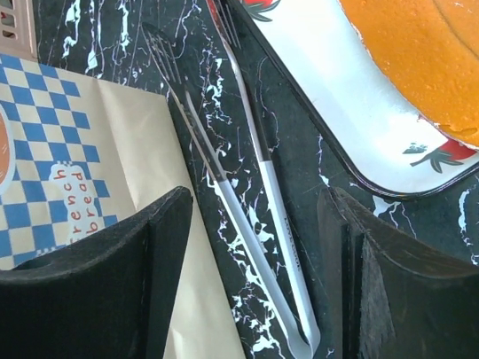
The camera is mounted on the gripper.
To bring the long orange loaf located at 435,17 to the horizontal middle of the image, push it to the left.
The answer for where the strawberry-print tray located at 398,155 is vertically in the image relative to the long orange loaf is down.
To avoid the strawberry-print tray located at 398,155, the gripper should sidestep left.
